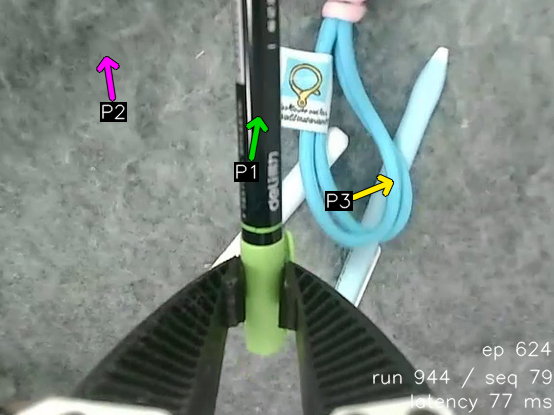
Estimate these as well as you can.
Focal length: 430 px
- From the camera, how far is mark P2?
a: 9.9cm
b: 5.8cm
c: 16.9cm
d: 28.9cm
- c
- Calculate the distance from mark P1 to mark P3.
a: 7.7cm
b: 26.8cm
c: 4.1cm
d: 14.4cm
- a
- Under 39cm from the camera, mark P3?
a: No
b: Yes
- b
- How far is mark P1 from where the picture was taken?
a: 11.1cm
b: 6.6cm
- a
